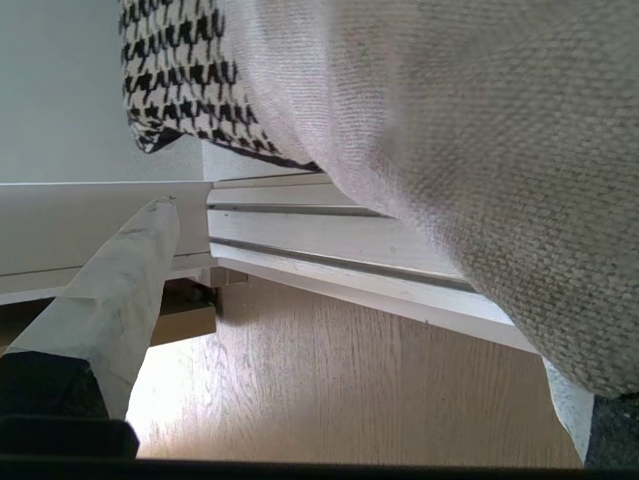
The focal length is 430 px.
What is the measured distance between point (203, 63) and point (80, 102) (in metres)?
0.27

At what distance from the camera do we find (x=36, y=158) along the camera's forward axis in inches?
15.60

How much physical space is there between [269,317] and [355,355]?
16.5cm

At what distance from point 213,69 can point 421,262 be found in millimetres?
167

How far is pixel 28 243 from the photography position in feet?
1.36

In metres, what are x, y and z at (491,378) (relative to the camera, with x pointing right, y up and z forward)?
(0.127, -0.103, 0.323)

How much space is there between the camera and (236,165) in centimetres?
45.5

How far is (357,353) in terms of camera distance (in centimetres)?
43.8

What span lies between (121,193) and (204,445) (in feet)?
1.80

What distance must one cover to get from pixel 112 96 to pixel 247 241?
20.4cm

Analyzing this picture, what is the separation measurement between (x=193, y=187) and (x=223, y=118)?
1.002ft

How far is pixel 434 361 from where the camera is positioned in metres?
0.36

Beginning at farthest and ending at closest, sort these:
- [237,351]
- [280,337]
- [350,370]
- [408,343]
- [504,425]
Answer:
[237,351]
[280,337]
[350,370]
[408,343]
[504,425]

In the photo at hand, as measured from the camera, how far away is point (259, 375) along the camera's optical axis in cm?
60.6

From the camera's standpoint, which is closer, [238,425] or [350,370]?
[350,370]

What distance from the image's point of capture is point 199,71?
223mm

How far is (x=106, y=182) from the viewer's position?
0.44 m

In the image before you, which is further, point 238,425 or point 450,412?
point 238,425

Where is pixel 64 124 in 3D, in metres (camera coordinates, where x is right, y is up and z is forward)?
(-0.252, 0.114, 0.407)

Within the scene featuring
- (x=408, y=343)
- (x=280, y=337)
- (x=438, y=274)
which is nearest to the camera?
(x=438, y=274)

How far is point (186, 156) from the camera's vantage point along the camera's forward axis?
0.49 metres

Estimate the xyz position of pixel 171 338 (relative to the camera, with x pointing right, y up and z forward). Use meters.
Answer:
(-0.225, -0.148, 0.635)

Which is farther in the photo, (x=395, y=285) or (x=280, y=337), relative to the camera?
(x=280, y=337)
